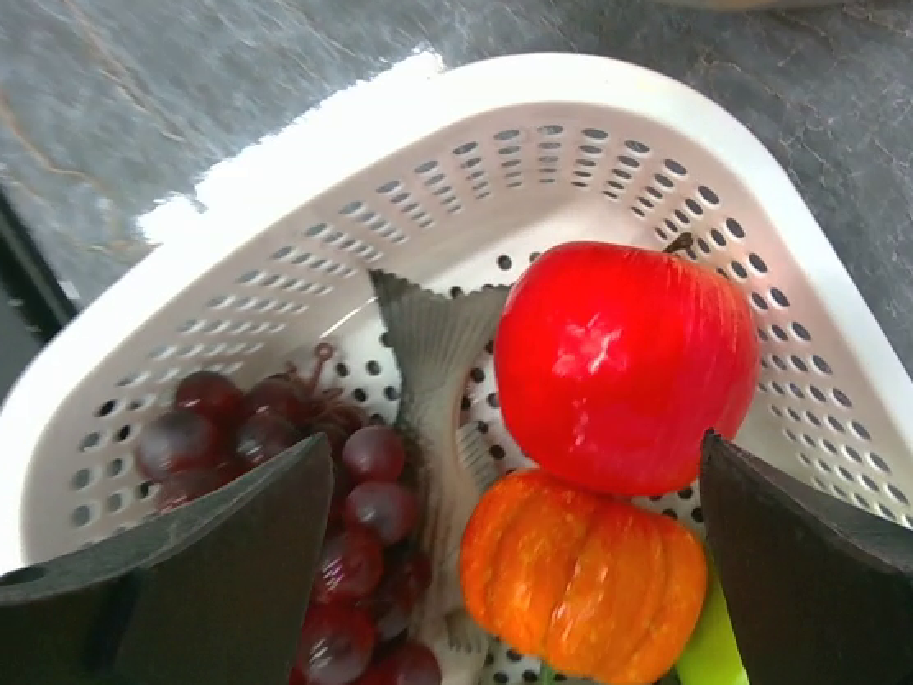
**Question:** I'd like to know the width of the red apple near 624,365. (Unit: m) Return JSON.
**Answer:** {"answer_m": 0.076}

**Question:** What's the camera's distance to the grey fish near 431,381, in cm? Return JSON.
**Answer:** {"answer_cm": 23.2}

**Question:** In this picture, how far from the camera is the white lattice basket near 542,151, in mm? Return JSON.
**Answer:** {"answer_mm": 182}

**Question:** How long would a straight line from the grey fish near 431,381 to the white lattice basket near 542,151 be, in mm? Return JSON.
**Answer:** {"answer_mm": 92}

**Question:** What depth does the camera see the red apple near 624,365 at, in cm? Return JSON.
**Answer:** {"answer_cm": 16.8}

